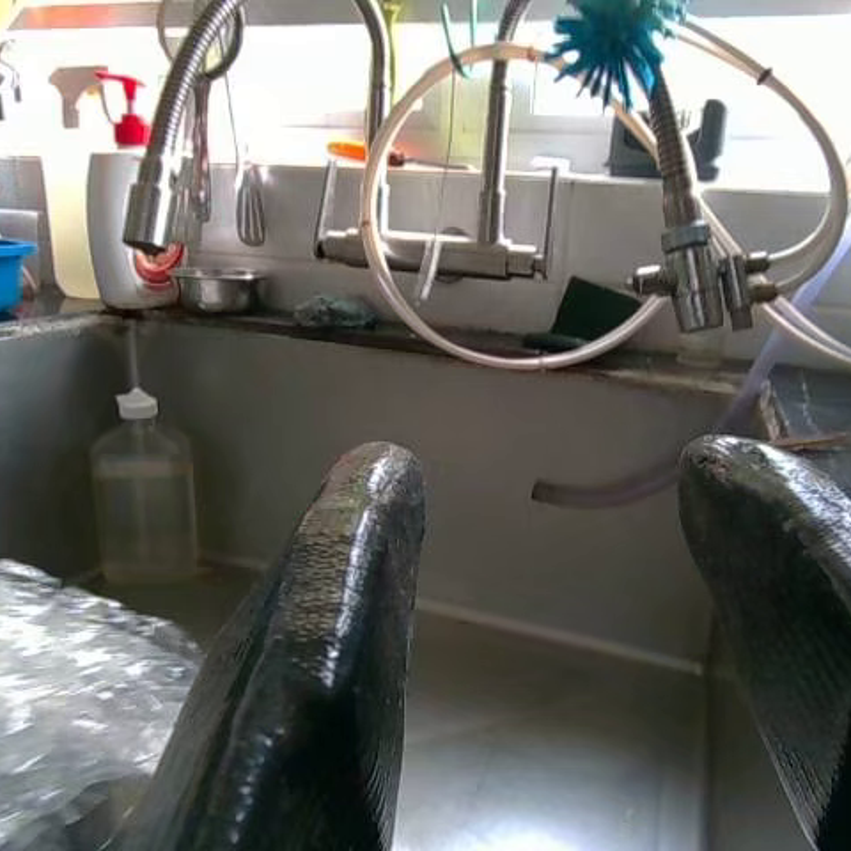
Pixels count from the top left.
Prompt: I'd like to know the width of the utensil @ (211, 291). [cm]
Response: Roughly 3.7 cm.

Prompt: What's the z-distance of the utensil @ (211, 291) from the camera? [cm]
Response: Roughly 60.0 cm.

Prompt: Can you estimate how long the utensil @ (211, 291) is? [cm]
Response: Roughly 6.6 cm.

